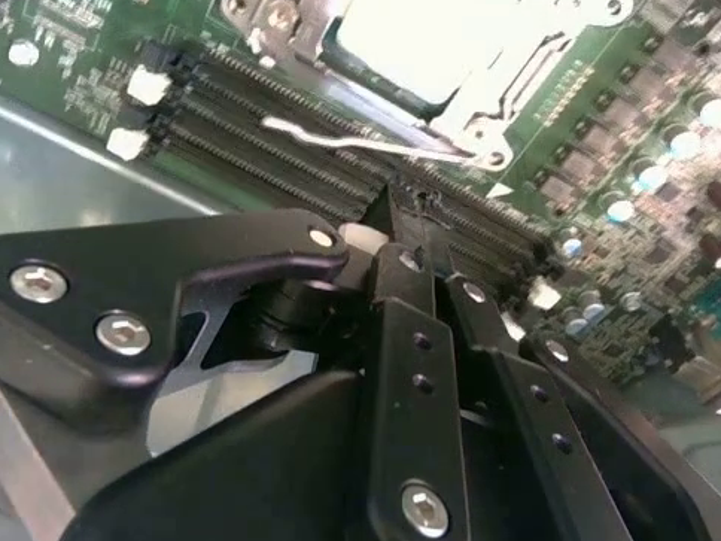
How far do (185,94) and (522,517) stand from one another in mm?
154

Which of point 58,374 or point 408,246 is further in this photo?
point 408,246

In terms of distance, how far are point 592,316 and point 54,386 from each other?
0.199 metres

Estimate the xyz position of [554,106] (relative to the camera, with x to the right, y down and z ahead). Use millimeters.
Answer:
(61, -52, 184)

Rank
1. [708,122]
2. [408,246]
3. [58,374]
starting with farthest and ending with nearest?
[708,122] → [408,246] → [58,374]

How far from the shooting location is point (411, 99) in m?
0.181

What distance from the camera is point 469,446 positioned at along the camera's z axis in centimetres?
8.6

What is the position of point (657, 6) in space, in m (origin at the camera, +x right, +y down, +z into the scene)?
(0.086, -0.076, 0.166)

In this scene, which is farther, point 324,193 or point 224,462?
point 324,193

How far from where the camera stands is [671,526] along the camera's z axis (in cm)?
8.8

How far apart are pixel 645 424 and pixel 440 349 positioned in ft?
0.145

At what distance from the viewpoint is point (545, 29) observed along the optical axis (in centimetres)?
16.6

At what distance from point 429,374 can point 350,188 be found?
4.93 inches

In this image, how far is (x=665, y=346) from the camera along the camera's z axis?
8.94 inches

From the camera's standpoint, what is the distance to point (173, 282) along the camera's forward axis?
0.267ft

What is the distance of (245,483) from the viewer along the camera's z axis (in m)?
0.065

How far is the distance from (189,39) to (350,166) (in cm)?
6.3

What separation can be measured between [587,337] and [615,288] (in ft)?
0.084

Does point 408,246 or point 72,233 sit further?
point 408,246

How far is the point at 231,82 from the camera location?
0.180m

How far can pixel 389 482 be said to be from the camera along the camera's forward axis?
6.4 cm

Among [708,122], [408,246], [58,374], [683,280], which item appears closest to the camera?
[58,374]

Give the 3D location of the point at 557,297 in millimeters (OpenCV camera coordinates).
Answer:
(69, 9, 207)
